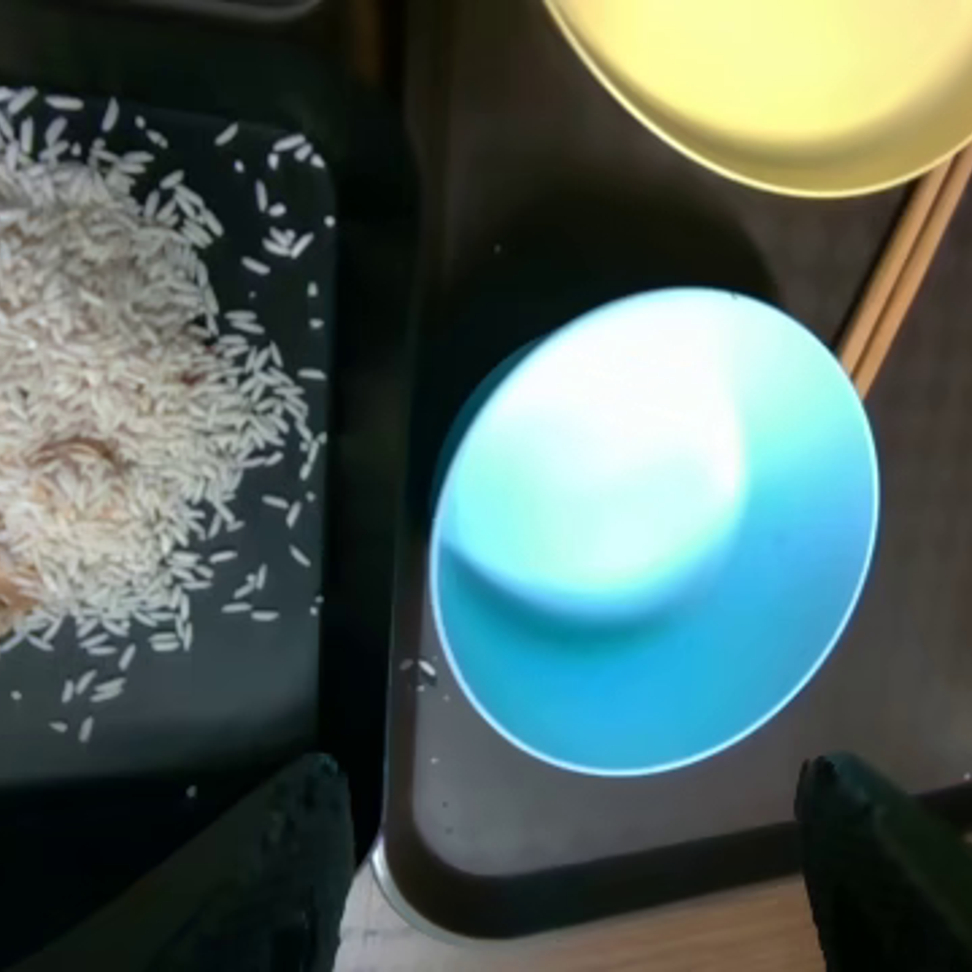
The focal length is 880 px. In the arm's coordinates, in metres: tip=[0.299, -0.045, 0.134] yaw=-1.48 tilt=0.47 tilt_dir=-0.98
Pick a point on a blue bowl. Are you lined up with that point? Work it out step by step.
Blue bowl: pixel (657, 527)
Going straight down, the gripper lands at: (340, 504)
Error right in the picture: about 0.090 m
Error up in the picture: about -0.015 m
Picture right, in the arm's axes = (cos(yaw), sin(yaw)) = (cos(-1.48), sin(-1.48)) = (0.091, -0.996)
Picture up, in the arm's axes = (-sin(yaw), cos(yaw)) = (0.996, 0.091)
Move = error right * picture right + error up * picture up = 0.090 * (0.091, -0.996) + (-0.015) * (0.996, 0.091) = (-0.007, -0.091) m
New position = tip + move = (0.299, -0.045) + (-0.007, -0.091) = (0.292, -0.136) m
Distance to move = sqrt((-0.007)^2 + (-0.091)^2) = 0.091 m
Lined up (within 0.02 m)? 0.091 >= 0.02, so no
